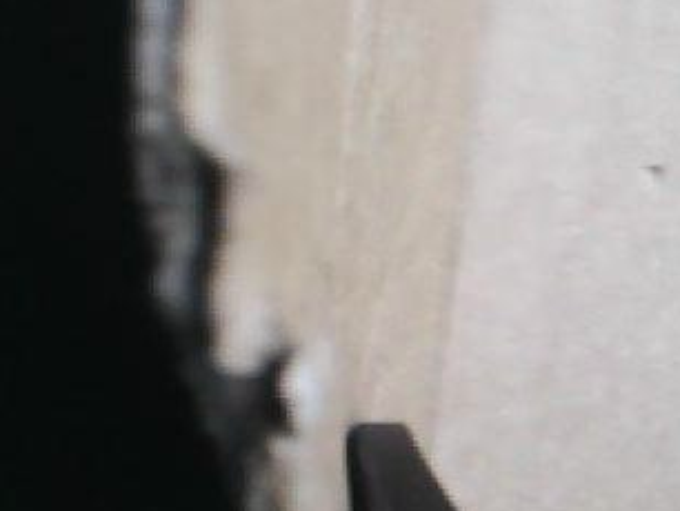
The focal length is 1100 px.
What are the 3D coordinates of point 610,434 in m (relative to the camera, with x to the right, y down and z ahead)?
(0.049, 0.032, 0.201)

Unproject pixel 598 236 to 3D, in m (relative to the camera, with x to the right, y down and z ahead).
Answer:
(0.043, -0.003, 0.184)

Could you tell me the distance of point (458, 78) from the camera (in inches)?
6.18

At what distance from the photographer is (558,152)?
0.568 ft

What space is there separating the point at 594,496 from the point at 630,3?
89 millimetres

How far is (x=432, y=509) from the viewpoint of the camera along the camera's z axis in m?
0.097

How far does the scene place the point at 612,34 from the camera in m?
0.173

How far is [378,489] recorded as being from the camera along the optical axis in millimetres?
100

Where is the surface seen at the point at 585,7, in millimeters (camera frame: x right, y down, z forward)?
(37, -38, 167)

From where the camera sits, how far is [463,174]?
0.162 m

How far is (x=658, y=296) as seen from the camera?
19.8 centimetres

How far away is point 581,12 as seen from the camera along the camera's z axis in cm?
16.7

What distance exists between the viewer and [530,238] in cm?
17.5

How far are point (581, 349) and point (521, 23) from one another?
0.060 metres
